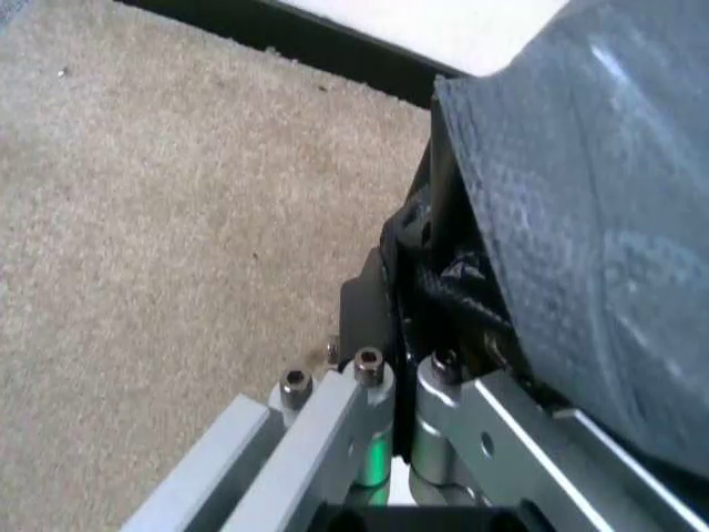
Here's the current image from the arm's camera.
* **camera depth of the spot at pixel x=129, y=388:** 9.9 inches
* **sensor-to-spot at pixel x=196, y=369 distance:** 10.5 inches
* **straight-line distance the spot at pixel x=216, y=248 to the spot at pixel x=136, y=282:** 2.5 inches
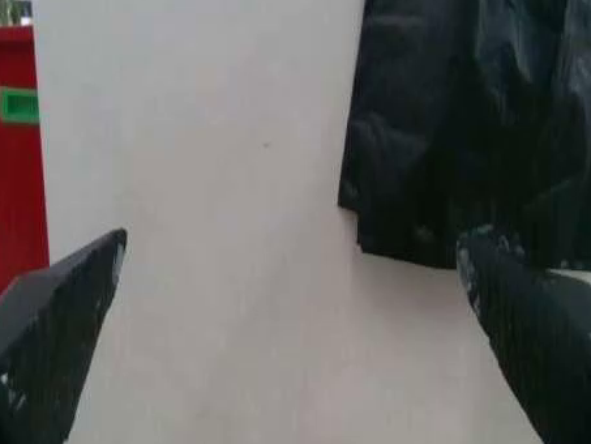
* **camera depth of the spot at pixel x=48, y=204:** 19.7 inches
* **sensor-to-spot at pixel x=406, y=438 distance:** 23.2 inches
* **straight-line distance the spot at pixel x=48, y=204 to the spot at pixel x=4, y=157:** 7.8 inches
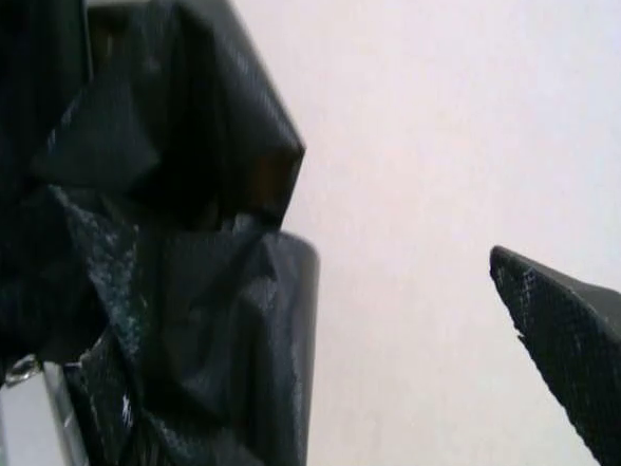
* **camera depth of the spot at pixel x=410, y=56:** 14.7 inches
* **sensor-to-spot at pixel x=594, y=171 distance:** 13.3 inches
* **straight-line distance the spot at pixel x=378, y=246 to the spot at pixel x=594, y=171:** 8.5 inches
